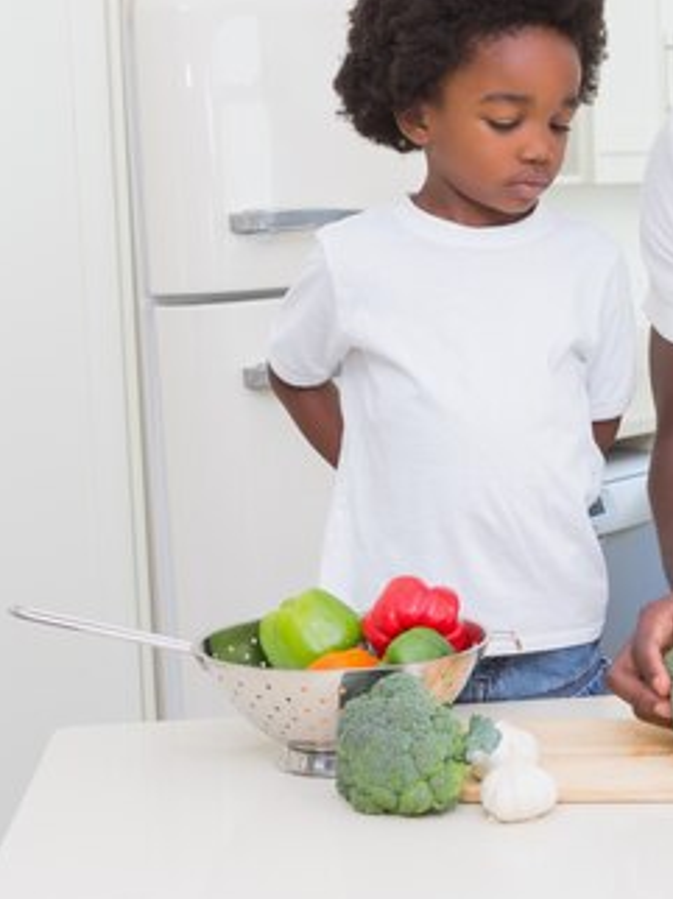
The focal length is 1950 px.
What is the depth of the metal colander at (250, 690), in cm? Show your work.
Endpoints: (7, 612), (485, 648)
Physical size ≈ 33.0 cm
Apparent size = sqrt((485 - 7)^2 + (648 - 612)^2) = 479 px
Depth = focal length * physical size / apparent size = 1950 * 33.0 / 479 = 134.3 cm
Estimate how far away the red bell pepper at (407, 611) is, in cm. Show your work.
Endpoints: (362, 621), (463, 621)
Physical size ≈ 7.3 cm
Apparent size = 463 - 362 = 101 px
Depth = focal length * physical size / apparent size = 1950 * 7.3 / 101 = 140.9 cm
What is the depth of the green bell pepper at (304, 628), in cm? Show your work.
Endpoints: (264, 657), (360, 616)
Physical size ≈ 7.4 cm
Apparent size = sqrt((360 - 264)^2 + (657 - 616)^2) = 104 px
Depth = focal length * physical size / apparent size = 1950 * 7.4 / 104 = 138.8 cm
